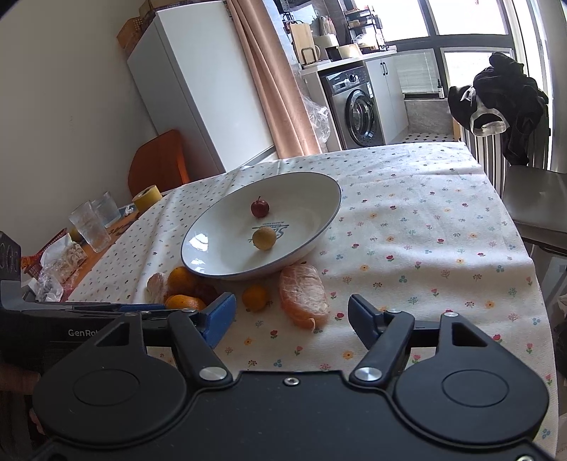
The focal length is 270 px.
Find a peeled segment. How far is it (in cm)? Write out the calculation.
Position in the image: (302, 290)
Edge pixels: (280, 303), (324, 292)
Size in the image = sqrt((324 - 280)^2 + (303 - 292)^2) = 45 px
True size: about 4.0 cm
Depth = focal length * true size / size in the image = 270 * 4.0 / 45 = 24.0 cm
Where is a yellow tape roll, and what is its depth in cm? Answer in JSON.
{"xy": [150, 195], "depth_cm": 63.8}
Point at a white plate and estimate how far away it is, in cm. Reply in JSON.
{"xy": [304, 200], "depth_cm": 35.9}
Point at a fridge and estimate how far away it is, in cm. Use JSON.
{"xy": [187, 64], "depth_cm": 90.0}
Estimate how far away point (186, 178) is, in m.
1.160
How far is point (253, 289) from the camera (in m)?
0.245
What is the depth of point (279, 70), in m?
1.168
